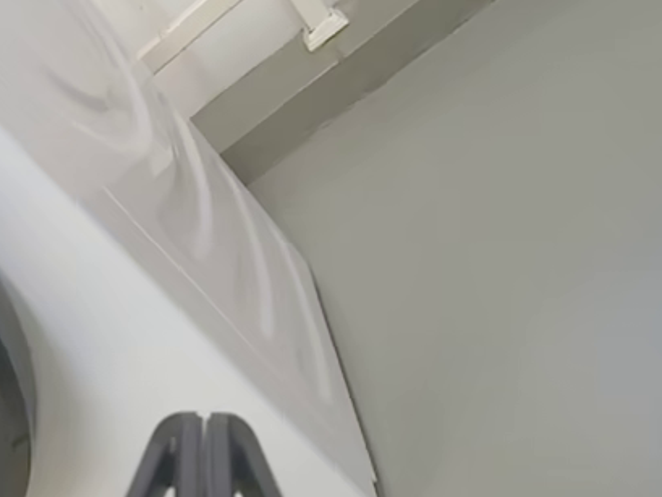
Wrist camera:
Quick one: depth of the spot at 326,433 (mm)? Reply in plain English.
The distance from the camera to the spot at 326,433 is 584 millimeters.

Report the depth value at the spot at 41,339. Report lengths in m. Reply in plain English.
From where the picture was taken, the spot at 41,339 is about 0.469 meters away.

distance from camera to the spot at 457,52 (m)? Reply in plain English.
Looking through the camera, the spot at 457,52 is about 1.096 meters away.

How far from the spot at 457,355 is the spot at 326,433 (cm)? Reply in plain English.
The spot at 326,433 and the spot at 457,355 sit about 17.4 centimeters from each other.

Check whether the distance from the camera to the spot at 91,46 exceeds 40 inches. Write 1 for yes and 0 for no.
0

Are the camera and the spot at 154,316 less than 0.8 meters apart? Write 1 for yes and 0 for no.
1

